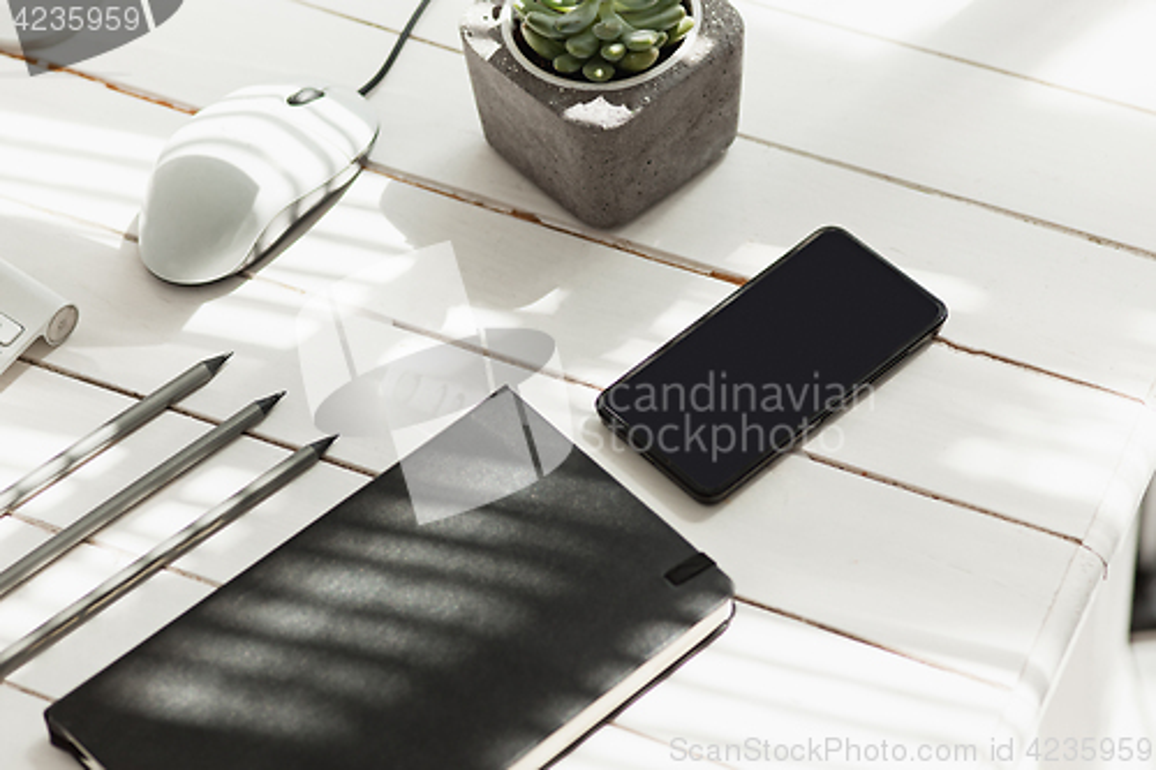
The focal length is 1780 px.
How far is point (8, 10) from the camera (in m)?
0.91
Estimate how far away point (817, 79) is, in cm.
85.2
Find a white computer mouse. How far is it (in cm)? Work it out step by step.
Pixel: (248, 176)
Edge pixels: (142, 257), (359, 93)
Size in the image = sqrt((359 - 142)**2 + (257 - 93)**2) = 272 px
Real size ~ 12.0 cm
Distance from the camera = focal length * real size / size in the image = 1780 * 12.0 / 272 = 78.5 cm
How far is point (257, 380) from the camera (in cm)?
76.4
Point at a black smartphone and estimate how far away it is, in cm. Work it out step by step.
Pixel: (773, 361)
Edge pixels: (639, 449), (907, 278)
Size in the image = sqrt((907 - 639)**2 + (449 - 278)**2) = 318 px
Real size ~ 13.2 cm
Distance from the camera = focal length * real size / size in the image = 1780 * 13.2 / 318 = 73.9 cm
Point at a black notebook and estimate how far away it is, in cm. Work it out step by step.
Pixel: (417, 625)
Edge pixels: (52, 736), (685, 542)
Size in the image = sqrt((685 - 52)**2 + (736 - 542)**2) = 662 px
Real size ~ 25.3 cm
Distance from the camera = focal length * real size / size in the image = 1780 * 25.3 / 662 = 68.0 cm
